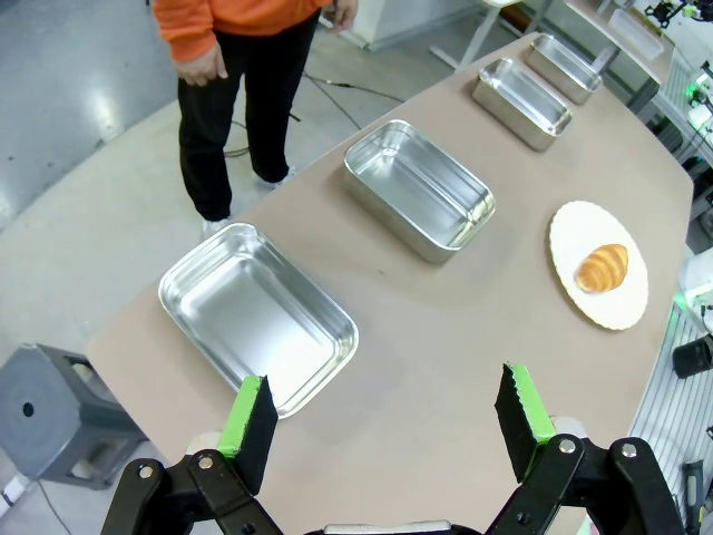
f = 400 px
How far does the camera sit from pixel (x=370, y=222)? Reply in plain English. Along the camera's viewing axis, pixel (x=370, y=222) is 0.506 m out.
Depth estimate for pixel (x=76, y=222), please. Reply in plain English. The depth of pixel (x=76, y=222) is 1.309 m.
What's the camera's distance to pixel (x=594, y=133)? Reply in plain English. The camera is separated from pixel (x=594, y=133) by 0.734 m.
